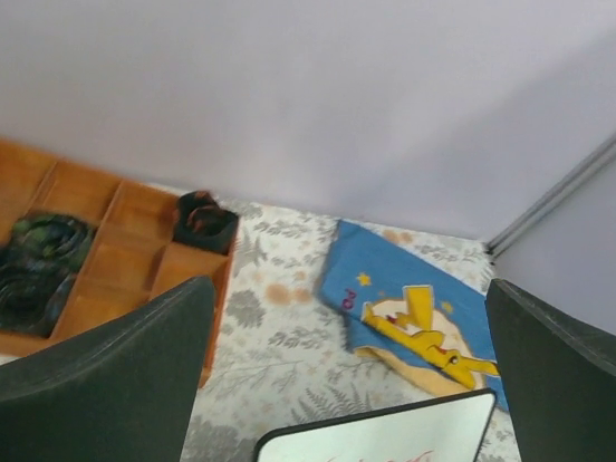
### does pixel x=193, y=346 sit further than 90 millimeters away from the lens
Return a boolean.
true

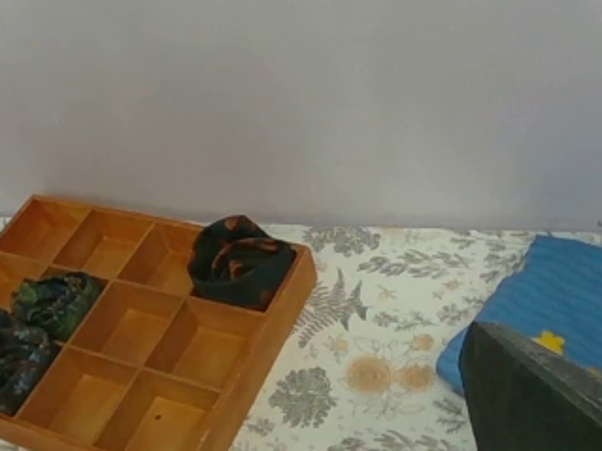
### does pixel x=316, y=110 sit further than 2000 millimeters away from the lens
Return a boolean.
false

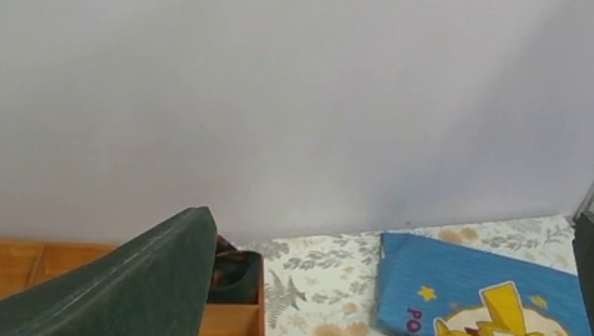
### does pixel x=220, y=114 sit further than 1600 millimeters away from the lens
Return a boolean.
false

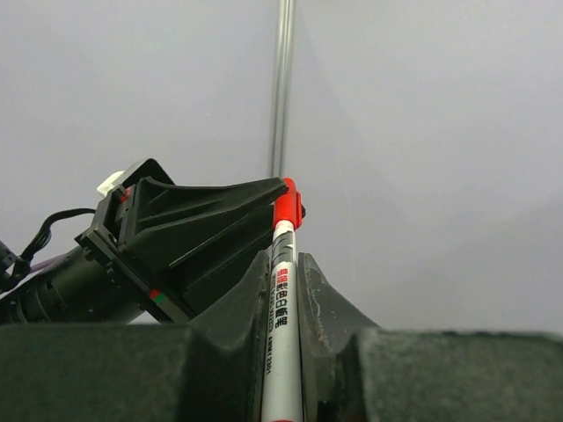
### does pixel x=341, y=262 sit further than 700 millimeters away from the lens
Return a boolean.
true

